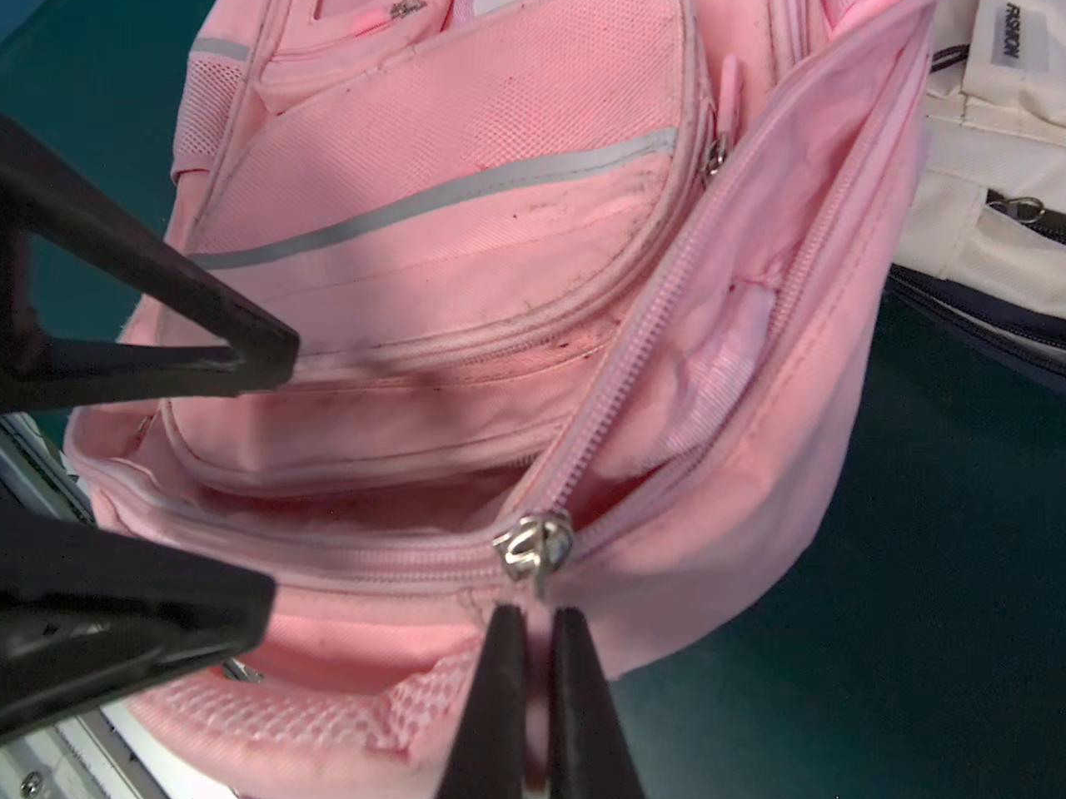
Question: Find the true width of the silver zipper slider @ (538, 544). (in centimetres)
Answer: 1.1

